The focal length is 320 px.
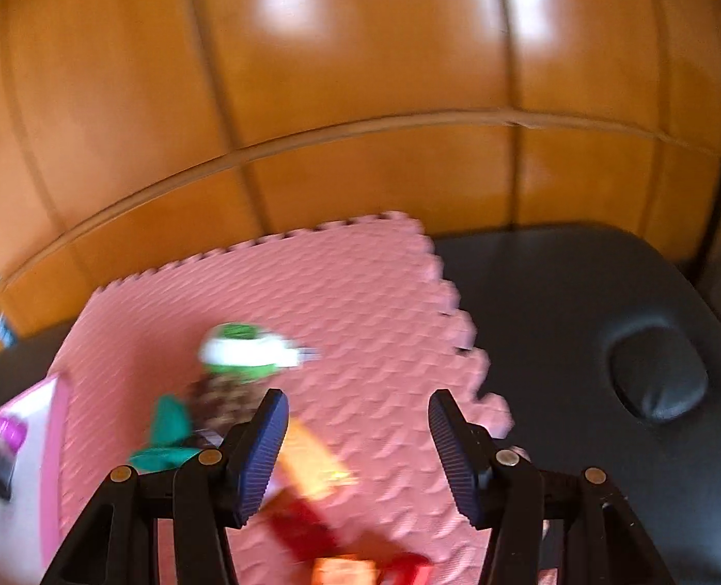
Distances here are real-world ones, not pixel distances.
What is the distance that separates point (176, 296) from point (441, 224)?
15.78 inches

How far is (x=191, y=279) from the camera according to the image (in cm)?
40.4

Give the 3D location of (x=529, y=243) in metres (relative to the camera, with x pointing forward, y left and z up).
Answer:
(0.387, -0.229, 0.070)

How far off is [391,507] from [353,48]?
0.46 m

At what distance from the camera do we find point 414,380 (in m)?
0.24

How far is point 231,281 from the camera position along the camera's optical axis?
0.38 meters

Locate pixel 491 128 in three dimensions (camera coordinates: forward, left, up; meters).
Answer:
(0.378, -0.185, 0.234)

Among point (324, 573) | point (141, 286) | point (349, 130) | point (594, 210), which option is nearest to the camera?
point (324, 573)

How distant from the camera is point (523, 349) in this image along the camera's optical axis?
24.8 centimetres

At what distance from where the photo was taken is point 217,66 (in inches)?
11.62

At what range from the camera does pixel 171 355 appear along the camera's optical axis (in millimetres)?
295

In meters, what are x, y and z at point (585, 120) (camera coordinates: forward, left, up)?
(0.357, -0.357, 0.281)

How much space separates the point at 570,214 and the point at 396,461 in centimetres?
51.1

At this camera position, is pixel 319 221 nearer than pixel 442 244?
No

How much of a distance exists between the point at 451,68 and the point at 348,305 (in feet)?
1.09

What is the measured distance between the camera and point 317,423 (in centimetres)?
21.9

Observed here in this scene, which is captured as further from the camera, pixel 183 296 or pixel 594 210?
pixel 594 210

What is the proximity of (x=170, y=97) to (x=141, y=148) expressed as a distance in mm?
87

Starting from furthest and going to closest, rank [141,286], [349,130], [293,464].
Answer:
[141,286] > [349,130] > [293,464]

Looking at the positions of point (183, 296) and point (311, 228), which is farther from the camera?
point (311, 228)

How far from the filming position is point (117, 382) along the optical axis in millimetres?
273

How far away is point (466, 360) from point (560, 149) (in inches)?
15.50

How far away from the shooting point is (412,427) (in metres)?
0.20
